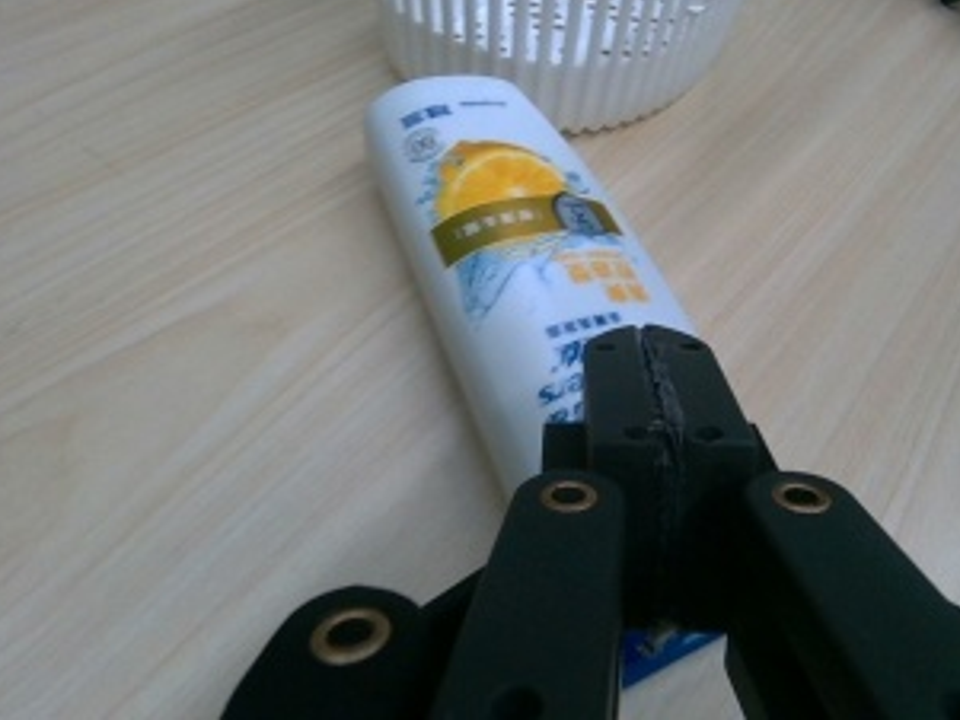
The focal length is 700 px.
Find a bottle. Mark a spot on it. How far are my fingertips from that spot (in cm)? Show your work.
Where the fingertips would meet: pixel (639, 383), depth ≈ 11.4 cm
Bottle: pixel (527, 253), depth ≈ 16.2 cm
Forward = object depth - fingertip depth = 16.2 - 11.4 = 4.8 cm
Right of the fingertips ≈ -2.2 cm
Down from the fingertips ≈ -2.7 cm
Straight-line distance = sqrt(forward^2 + right^2 + down^2) = sqrt(4.8^2 + (-2.2)^2 + (-2.7)^2) = 5.9 cm
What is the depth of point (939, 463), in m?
0.191
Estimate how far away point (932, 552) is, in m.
0.176
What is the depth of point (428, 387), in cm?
18.3
